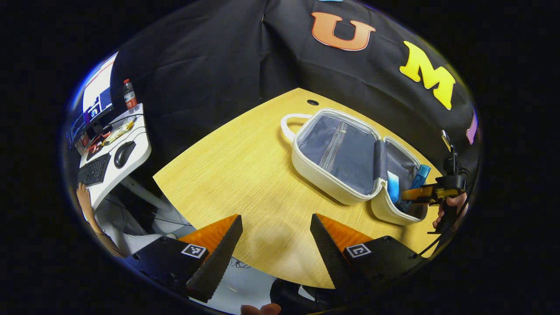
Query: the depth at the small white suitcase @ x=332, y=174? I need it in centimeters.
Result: It's roughly 24.3 cm from the lens.
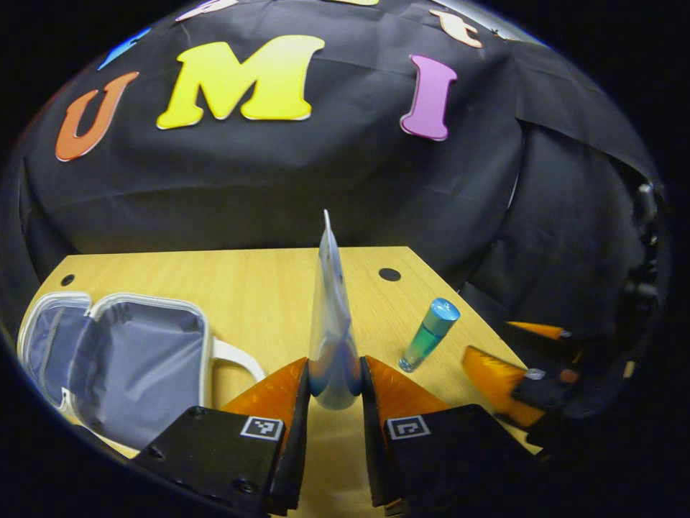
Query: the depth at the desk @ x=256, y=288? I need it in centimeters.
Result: It's roughly 41.1 cm from the lens.
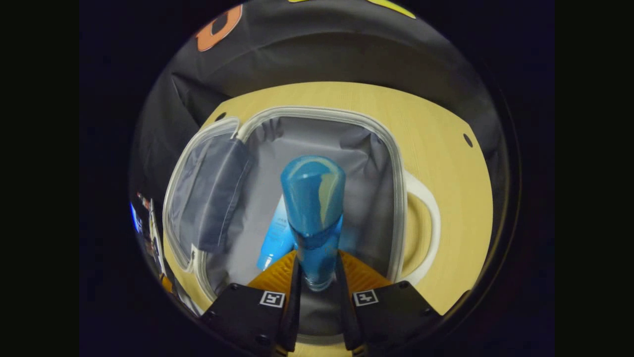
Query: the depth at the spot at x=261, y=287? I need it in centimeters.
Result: It's roughly 8.0 cm from the lens.
